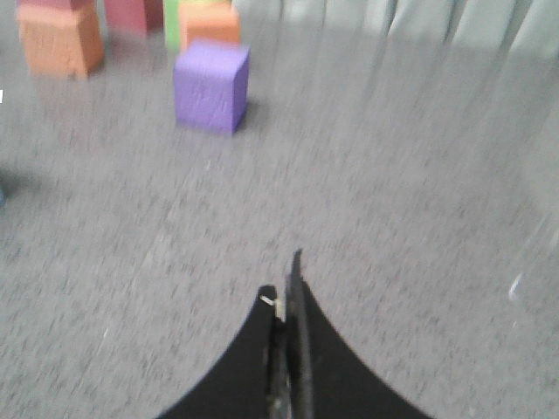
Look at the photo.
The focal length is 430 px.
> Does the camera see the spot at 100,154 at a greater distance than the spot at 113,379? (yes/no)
yes
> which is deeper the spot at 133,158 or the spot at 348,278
the spot at 133,158
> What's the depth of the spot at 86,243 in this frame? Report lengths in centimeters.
30.5 centimetres
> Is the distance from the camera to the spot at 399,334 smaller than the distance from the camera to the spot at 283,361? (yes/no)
no
